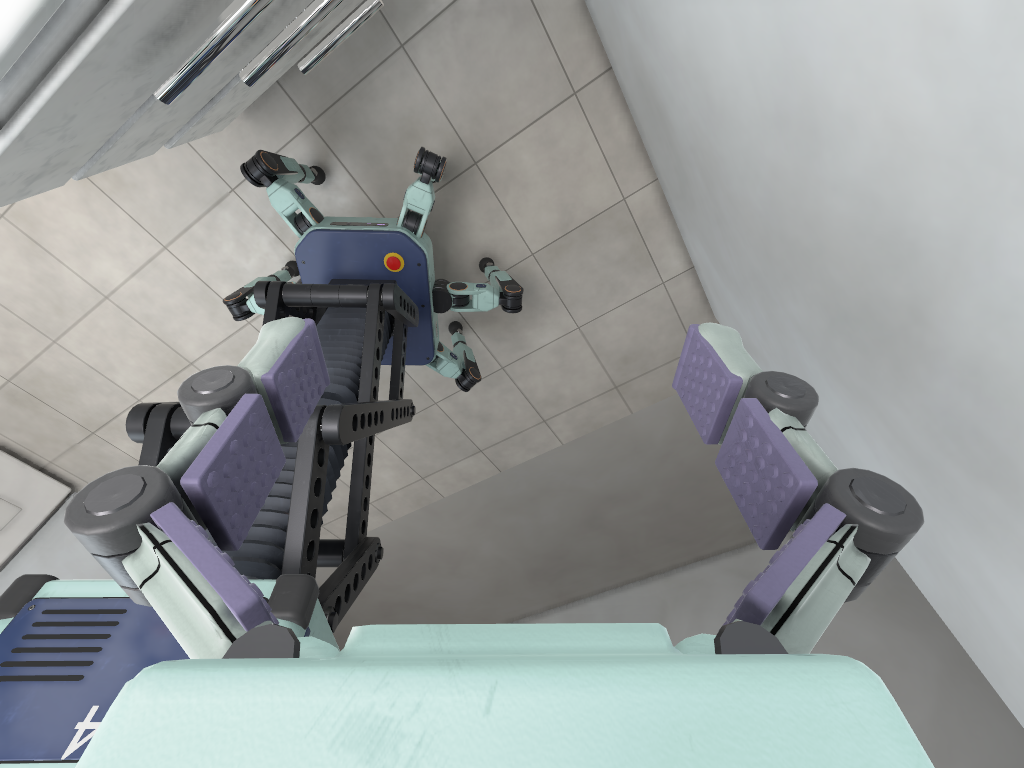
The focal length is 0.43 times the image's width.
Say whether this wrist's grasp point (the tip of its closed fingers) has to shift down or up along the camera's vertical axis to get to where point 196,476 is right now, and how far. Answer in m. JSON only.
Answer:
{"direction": "down", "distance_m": 0.026}

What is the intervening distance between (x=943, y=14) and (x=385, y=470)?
1.955 m

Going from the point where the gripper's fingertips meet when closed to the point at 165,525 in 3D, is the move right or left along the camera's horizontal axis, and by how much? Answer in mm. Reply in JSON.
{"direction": "left", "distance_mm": 54}

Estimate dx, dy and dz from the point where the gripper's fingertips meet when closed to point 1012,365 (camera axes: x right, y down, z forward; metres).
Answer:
(0.331, -0.002, 0.165)

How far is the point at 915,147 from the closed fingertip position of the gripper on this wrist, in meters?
0.329

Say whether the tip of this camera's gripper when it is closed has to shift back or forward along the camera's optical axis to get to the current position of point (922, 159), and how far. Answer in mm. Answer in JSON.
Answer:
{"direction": "forward", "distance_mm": 152}

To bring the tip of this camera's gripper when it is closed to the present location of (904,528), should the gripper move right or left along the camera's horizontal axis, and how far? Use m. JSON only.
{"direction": "right", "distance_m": 0.068}

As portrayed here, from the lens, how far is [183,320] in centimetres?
151.3

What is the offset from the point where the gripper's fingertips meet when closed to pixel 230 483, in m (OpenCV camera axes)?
(-0.054, 0.030, -0.047)

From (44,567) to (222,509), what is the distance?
8.399 feet

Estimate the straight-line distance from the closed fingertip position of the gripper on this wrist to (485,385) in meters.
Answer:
1.556

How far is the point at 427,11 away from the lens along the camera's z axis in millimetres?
1052

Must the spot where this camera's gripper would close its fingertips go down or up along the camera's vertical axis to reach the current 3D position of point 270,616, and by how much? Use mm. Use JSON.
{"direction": "down", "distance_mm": 45}

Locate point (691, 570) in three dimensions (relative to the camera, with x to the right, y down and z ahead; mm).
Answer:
(921, 957, 2387)

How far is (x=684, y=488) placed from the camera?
80.88 inches

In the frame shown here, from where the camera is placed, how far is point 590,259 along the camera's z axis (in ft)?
4.631

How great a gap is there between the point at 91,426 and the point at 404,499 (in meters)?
1.219

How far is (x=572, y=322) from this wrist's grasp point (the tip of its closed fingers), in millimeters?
1430

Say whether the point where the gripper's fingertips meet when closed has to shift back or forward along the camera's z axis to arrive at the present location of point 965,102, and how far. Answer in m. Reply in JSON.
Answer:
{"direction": "forward", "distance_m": 0.103}

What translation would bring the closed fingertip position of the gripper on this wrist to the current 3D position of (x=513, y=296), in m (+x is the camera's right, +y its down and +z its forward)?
(0.006, -0.215, 1.053)
